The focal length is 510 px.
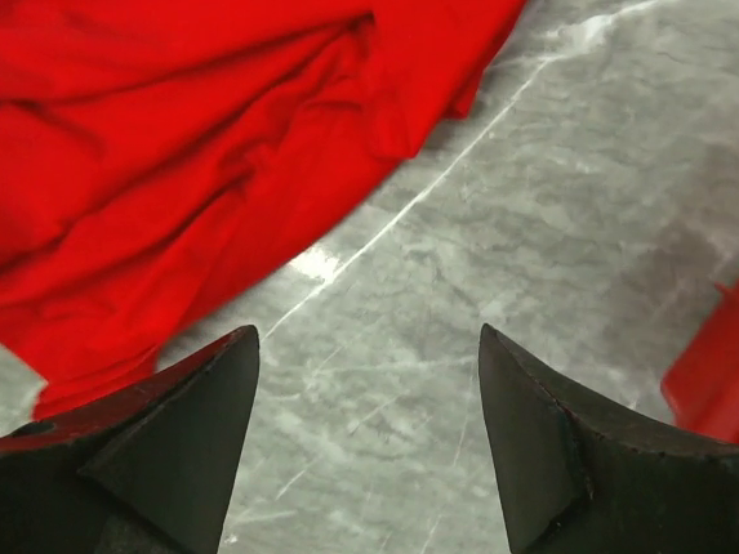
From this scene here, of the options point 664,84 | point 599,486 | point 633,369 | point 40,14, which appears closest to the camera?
point 599,486

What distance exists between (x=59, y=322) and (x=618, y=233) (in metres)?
0.336

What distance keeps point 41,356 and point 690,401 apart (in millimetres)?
376

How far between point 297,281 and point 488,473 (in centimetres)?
15.3

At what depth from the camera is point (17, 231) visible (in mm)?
296

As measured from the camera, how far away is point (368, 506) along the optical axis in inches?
12.12

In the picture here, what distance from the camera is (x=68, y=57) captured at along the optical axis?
0.267m

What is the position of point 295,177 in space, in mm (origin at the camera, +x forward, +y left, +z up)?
(264, 38, 52)

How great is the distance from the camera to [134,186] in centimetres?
28.7

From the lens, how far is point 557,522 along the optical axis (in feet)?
0.259

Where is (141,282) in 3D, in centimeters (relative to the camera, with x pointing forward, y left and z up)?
(29.8, 13.3, -0.3)

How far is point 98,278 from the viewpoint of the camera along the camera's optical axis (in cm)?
30.3

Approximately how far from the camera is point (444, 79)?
0.219 meters

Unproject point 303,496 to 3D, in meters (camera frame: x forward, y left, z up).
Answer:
(0.317, 0.041, -0.137)

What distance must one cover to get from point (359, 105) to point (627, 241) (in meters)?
0.146

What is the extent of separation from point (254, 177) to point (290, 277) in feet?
0.191

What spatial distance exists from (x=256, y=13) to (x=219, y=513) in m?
0.222

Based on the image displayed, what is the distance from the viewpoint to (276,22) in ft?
0.789

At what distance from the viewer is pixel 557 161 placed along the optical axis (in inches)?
9.48

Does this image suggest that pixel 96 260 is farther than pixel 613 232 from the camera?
Yes

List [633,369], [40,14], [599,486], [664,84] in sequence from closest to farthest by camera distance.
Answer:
[599,486] < [664,84] < [633,369] < [40,14]

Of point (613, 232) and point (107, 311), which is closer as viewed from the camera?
point (613, 232)

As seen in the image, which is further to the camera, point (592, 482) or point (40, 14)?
point (40, 14)
